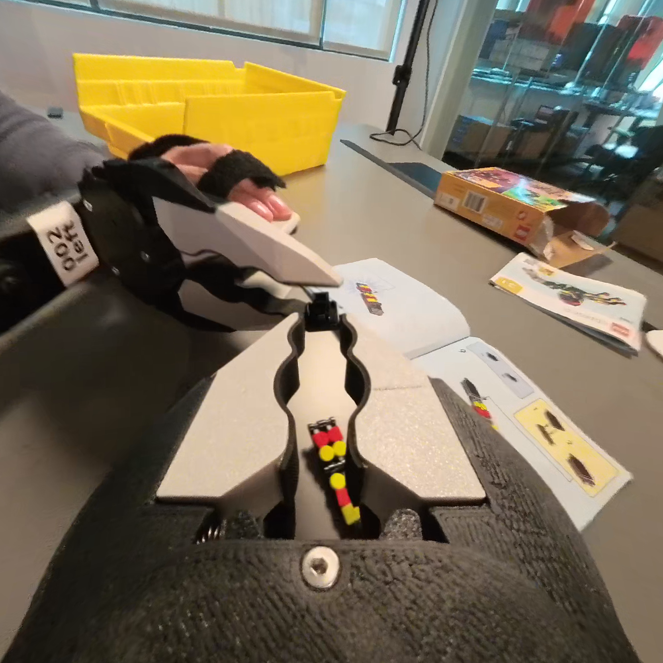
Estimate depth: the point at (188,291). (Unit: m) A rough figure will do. That's 0.19 m.
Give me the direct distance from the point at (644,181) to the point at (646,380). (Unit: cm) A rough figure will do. My estimate is 396 cm.
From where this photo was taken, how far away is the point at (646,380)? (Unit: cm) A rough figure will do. About 28 cm from the camera.
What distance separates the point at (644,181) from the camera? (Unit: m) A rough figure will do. 3.00 m, roughly.
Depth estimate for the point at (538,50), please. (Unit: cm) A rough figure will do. The depth is 279 cm.
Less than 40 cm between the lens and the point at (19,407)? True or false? True
